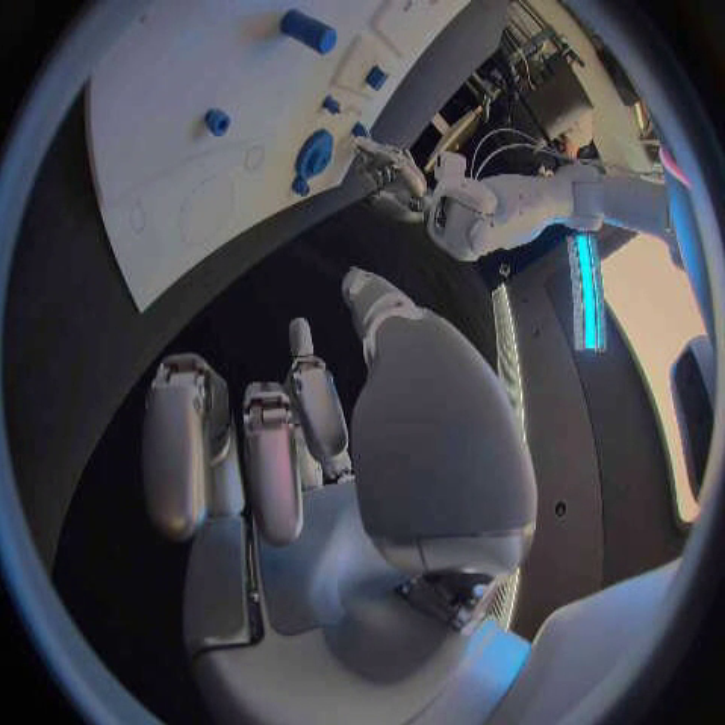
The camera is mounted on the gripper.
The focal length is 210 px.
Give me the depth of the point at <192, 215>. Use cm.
Approx. 12.9 centimeters
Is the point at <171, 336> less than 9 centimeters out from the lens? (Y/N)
N
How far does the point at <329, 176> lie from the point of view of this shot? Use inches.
Approx. 12.3 inches
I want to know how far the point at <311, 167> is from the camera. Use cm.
Approx. 21.9 centimeters
